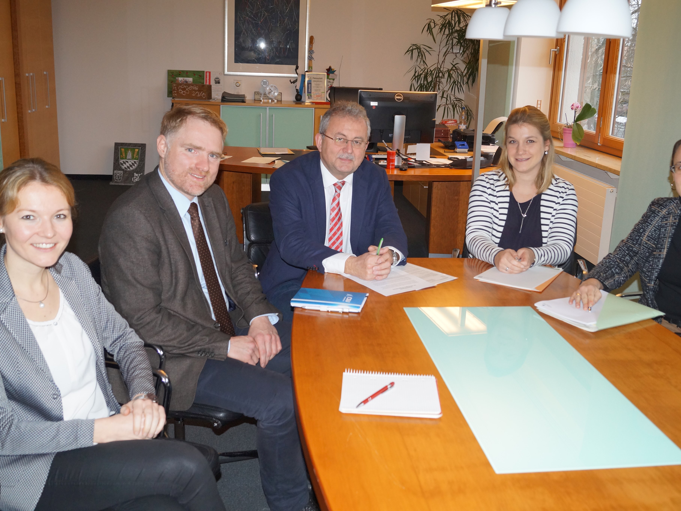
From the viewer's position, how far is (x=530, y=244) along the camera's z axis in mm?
2562

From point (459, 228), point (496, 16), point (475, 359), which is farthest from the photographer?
point (459, 228)

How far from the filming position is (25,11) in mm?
5916

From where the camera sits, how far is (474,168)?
12.4 ft

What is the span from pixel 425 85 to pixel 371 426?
22.9 ft

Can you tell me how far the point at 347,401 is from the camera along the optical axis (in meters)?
1.27

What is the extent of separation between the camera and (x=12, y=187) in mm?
1384

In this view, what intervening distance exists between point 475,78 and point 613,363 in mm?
6624

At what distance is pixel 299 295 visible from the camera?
188cm

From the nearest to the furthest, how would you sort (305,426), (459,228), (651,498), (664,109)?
1. (651,498)
2. (305,426)
3. (664,109)
4. (459,228)

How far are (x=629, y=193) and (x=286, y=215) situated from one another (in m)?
2.53

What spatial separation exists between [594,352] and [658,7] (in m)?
2.84

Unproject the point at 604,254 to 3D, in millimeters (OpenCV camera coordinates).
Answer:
(1978, -7, 4364)

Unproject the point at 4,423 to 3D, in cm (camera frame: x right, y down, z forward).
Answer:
(-74, 37, 130)

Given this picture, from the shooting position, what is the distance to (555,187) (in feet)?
8.38

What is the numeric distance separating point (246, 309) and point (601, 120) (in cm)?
414

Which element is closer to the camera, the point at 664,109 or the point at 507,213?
the point at 507,213

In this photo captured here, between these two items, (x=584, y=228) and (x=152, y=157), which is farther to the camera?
(x=152, y=157)

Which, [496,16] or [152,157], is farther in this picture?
[152,157]

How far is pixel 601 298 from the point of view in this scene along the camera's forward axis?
6.29ft

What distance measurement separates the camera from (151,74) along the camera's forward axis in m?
7.38

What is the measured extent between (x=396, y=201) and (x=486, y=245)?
488 centimetres

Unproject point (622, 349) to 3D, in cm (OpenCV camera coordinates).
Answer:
(77, 26, 159)
